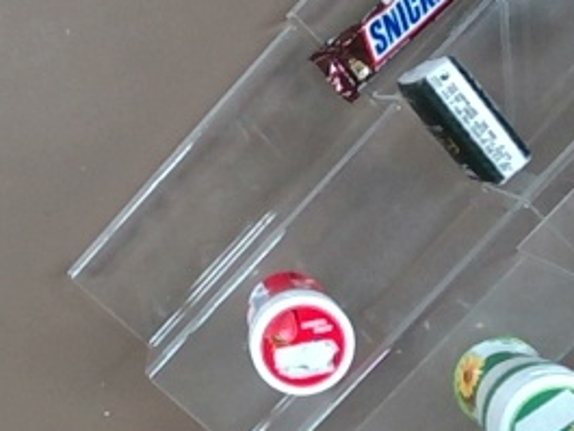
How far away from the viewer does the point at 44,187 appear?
22.88 inches

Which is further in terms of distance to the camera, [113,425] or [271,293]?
[113,425]

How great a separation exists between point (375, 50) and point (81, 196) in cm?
22.3

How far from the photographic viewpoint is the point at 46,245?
0.586 metres

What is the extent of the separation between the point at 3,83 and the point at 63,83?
4.0 centimetres

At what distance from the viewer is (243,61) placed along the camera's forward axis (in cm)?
58.4

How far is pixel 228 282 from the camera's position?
0.588 metres

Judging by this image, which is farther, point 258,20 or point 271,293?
point 258,20

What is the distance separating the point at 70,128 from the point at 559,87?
13.10 inches

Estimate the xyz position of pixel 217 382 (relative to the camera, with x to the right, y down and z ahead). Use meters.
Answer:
(-0.047, 0.113, 0.577)

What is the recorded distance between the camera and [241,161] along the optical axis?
591 mm

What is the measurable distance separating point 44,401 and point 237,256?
173 mm

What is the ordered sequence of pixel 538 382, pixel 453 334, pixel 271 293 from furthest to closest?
1. pixel 453 334
2. pixel 271 293
3. pixel 538 382

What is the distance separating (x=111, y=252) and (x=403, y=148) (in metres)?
0.214

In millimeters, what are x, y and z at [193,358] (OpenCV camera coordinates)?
(-63, 96, 575)

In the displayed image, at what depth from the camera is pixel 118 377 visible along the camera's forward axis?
601 millimetres

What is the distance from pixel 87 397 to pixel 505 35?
382 mm

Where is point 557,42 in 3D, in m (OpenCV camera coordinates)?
(0.182, -0.117, 0.598)

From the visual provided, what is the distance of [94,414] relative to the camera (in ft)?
1.975

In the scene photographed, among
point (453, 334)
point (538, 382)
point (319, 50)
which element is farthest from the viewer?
point (319, 50)

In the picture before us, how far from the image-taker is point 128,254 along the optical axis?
59.2cm

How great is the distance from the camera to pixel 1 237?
58.2 centimetres
